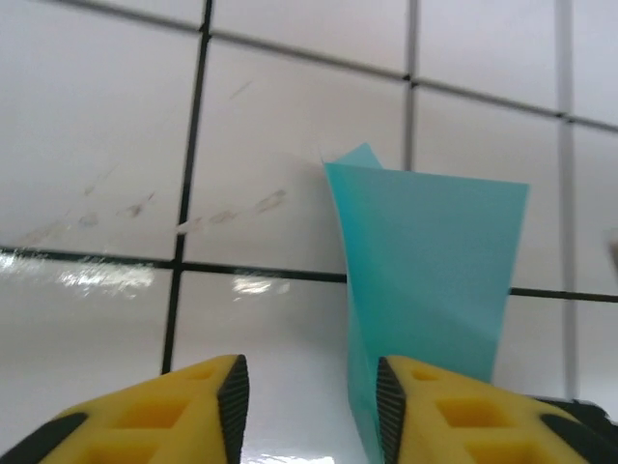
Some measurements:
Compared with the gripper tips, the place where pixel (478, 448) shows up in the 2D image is lower.
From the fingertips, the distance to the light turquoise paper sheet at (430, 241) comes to 0.104 meters.
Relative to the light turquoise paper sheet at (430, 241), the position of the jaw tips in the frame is lower.
